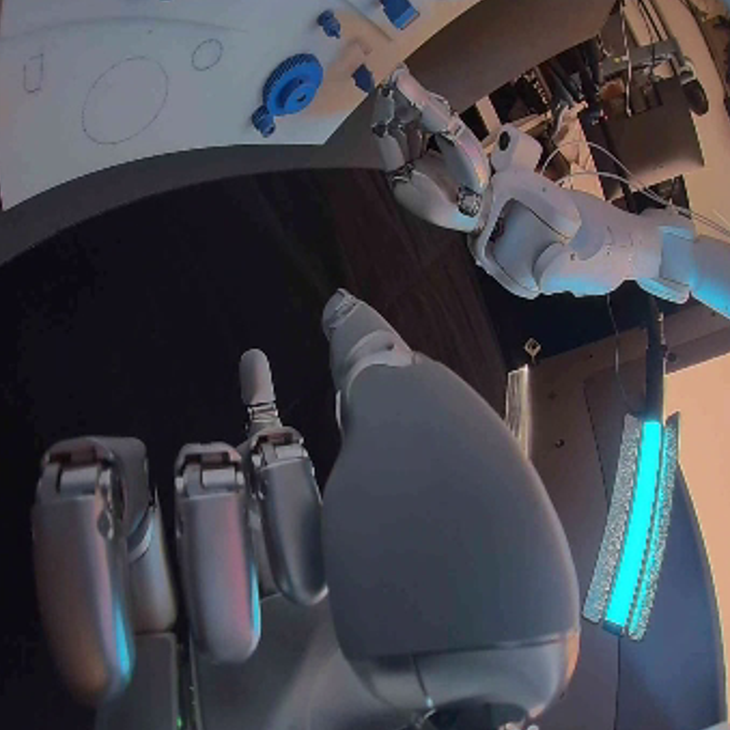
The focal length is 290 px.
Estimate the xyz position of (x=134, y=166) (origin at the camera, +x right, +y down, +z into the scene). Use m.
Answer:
(-0.189, -0.144, 0.180)

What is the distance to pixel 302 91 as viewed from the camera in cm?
22.9

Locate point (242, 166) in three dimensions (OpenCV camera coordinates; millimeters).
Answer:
(-145, -201, 312)

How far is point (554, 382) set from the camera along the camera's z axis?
2670 mm

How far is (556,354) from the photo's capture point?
2.858m

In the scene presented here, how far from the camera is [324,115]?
0.328 metres

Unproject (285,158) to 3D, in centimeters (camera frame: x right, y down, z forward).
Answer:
(-10.7, -23.9, 37.1)

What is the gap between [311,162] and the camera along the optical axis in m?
0.442

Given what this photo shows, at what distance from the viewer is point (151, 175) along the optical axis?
20.7 cm

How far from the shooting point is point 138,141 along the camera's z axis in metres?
0.163

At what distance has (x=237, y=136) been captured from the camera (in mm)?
256

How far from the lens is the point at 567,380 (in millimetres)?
2580
